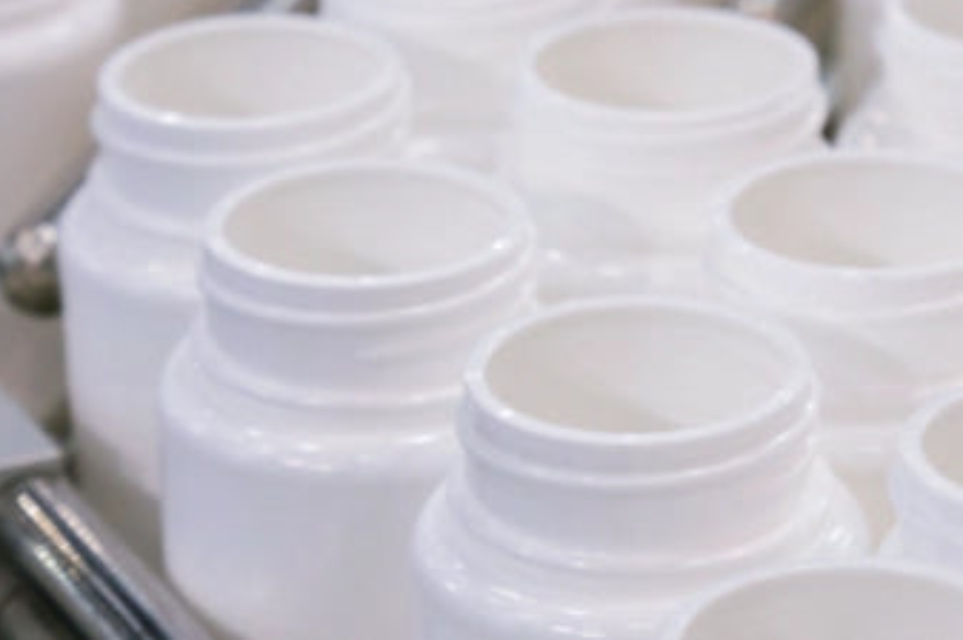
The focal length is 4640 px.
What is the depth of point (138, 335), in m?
0.65
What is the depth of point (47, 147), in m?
0.72
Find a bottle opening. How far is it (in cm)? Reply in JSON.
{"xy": [638, 370], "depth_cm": 57.7}
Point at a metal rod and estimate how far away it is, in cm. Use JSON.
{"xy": [41, 232], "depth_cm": 67.9}
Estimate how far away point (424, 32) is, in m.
0.69
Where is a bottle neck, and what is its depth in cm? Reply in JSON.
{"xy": [635, 432], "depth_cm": 57.3}
